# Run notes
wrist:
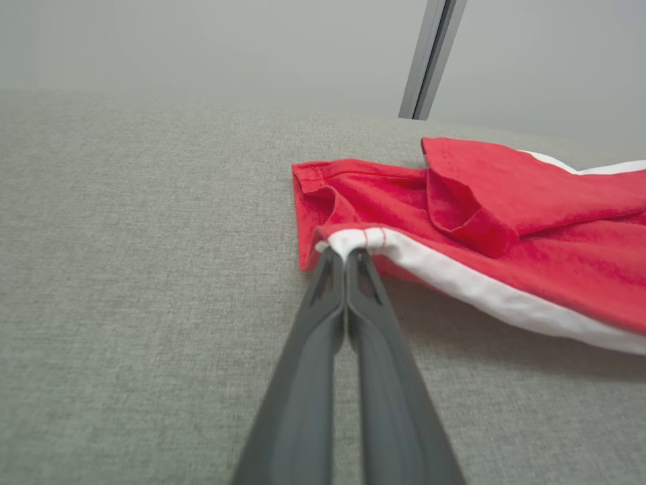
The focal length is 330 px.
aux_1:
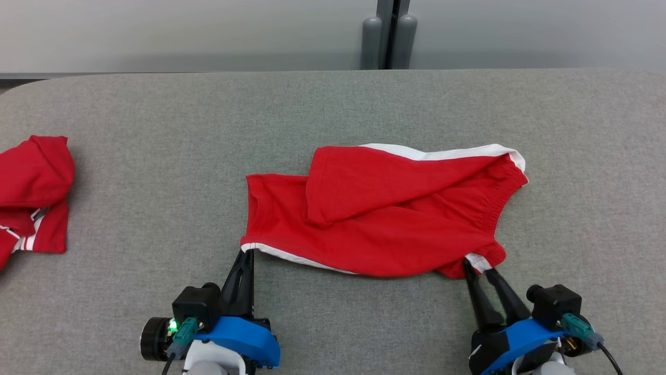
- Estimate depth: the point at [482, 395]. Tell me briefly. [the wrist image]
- Depth: 13 cm.
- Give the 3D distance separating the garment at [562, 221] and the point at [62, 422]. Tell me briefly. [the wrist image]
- Just about 24 cm.
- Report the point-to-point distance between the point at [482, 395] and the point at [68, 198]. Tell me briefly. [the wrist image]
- The distance is about 23 cm.
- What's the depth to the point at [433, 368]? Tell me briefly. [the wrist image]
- Its depth is about 14 cm.
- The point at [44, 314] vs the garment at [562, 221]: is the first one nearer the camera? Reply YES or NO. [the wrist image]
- YES
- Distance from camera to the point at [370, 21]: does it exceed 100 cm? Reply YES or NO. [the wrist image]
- NO
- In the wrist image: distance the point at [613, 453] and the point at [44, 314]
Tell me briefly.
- Just about 24 cm.
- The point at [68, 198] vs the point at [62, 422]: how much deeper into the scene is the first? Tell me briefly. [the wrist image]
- Around 8 cm deeper.
